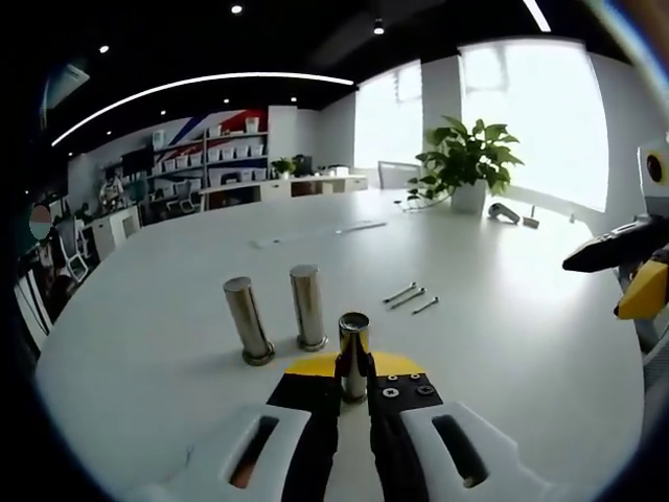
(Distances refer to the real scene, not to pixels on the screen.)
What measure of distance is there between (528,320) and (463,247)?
0.741 ft

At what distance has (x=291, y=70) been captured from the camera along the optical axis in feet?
10.10

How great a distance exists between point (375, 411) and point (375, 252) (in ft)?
0.98

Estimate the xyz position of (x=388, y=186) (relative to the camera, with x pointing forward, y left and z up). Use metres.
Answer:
(1.606, -0.296, 0.524)

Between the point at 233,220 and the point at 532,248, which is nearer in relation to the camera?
the point at 532,248

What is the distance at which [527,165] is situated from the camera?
164.9cm

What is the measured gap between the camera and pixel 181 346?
0.14 m

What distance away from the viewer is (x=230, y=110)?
12.921 feet

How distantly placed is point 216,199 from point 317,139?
2.96m

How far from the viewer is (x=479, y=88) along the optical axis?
176.3 cm

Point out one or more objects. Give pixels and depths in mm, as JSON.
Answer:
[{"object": "shiny upright metal pin", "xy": [353, 337], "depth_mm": 95}, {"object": "potted plant", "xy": [465, 162], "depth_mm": 627}]

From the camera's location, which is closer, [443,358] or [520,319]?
[443,358]

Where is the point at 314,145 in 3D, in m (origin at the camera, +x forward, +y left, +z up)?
(5.200, 0.906, 2.847)

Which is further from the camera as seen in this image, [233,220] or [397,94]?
[397,94]

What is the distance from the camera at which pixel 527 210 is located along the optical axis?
966mm

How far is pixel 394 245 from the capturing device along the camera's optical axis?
15.15 inches

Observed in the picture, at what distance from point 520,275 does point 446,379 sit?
247mm

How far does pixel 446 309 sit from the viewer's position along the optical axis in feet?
0.69
